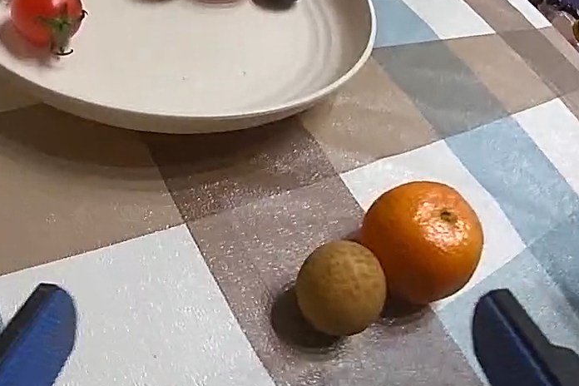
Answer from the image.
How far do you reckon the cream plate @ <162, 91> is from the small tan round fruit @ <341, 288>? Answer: 10.6 cm
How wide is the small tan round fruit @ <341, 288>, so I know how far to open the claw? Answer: 2.7 cm
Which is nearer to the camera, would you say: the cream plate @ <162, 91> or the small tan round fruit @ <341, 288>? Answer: the small tan round fruit
